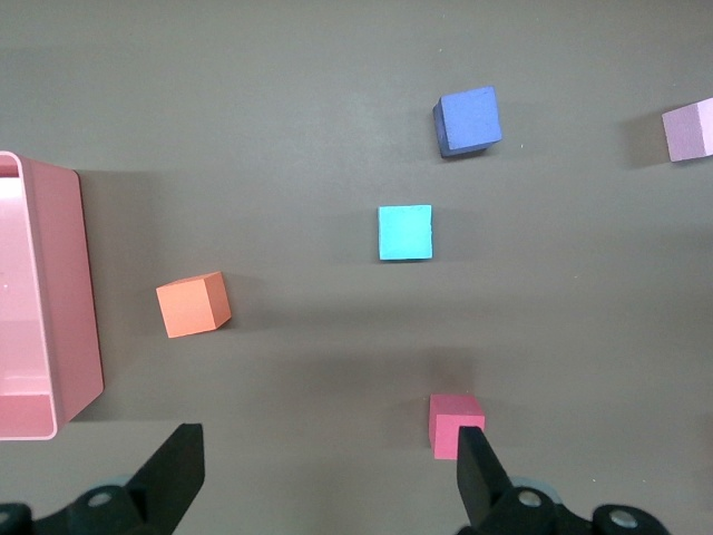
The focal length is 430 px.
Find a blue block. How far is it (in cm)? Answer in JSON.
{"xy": [404, 225], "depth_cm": 49.0}
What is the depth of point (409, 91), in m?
0.526
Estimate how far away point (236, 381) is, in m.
0.583
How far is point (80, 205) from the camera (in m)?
0.550
